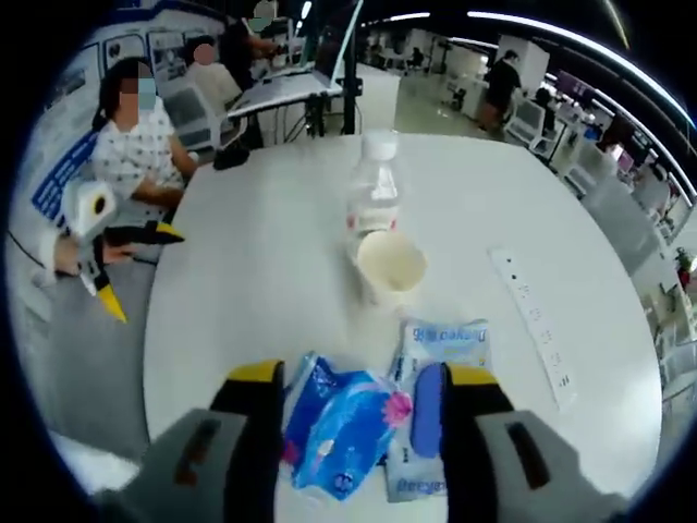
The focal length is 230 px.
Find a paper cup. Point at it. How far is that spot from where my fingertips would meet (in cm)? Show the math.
Where the fingertips would meet: pixel (377, 357), depth ≈ 12.8 cm
Paper cup: pixel (392, 264), depth ≈ 22.5 cm
Ahead = object depth − fingertip depth = 22.5 − 12.8 = 9.7 cm
Right of the fingertips ≈ 2.2 cm
Down from the fingertips ≈ -5.6 cm
Distance = √(ahead² + right² + down²) = √(9.7² + 2.2² + (-5.6)²) = 11.4 cm
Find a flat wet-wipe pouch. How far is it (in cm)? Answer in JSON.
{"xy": [443, 343], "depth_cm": 23.6}
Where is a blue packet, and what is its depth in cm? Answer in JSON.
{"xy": [337, 426], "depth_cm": 15.9}
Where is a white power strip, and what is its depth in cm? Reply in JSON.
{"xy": [532, 324], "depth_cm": 26.1}
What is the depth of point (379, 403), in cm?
17.4
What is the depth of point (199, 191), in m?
0.411
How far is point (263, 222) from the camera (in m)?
0.353
